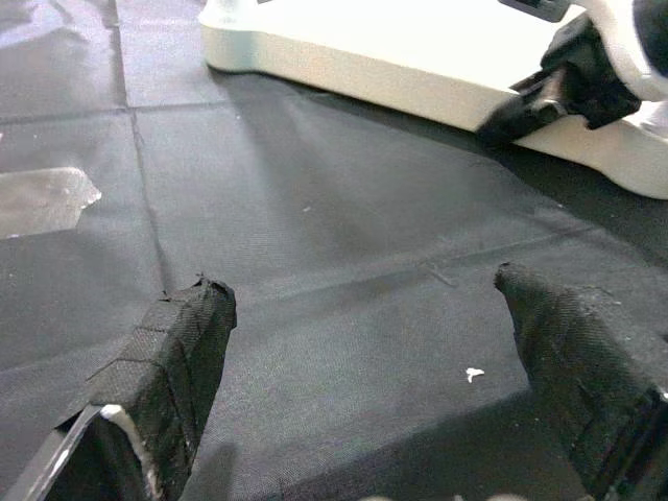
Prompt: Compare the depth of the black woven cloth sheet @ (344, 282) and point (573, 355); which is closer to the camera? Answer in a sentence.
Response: Of the black woven cloth sheet @ (344, 282) and point (573, 355), the one in front from the camera's view is point (573, 355).

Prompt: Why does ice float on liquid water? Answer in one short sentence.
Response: Ice floats because it is less dense than liquid water.

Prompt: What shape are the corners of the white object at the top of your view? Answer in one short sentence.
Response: Its visible corners are rounded.

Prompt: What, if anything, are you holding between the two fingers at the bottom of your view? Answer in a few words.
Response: Nothing, they're empty.

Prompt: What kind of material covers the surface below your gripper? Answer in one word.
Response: Fabric

